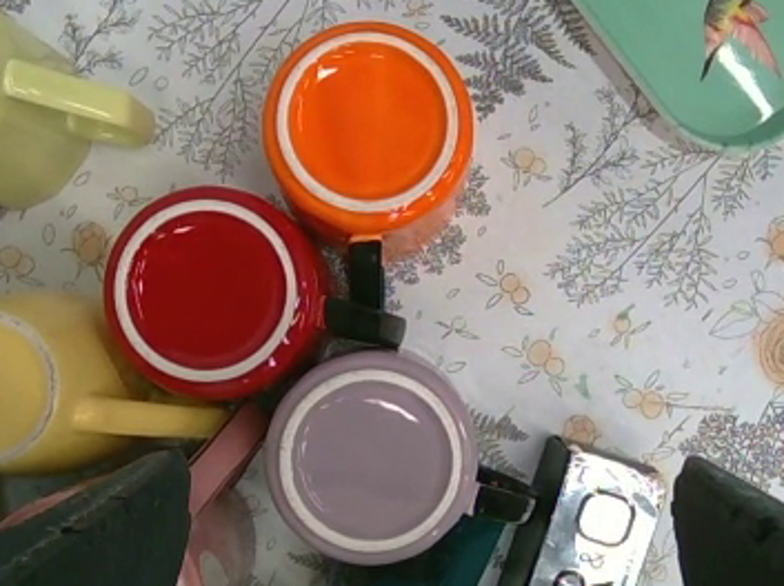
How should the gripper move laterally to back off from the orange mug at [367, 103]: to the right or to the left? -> right
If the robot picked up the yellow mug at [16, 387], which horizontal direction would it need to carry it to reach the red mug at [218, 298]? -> right
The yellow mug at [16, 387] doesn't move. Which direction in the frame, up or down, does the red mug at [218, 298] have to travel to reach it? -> down
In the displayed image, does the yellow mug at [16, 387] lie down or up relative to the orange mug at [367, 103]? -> down
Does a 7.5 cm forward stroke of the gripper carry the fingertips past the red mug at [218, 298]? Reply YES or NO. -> NO
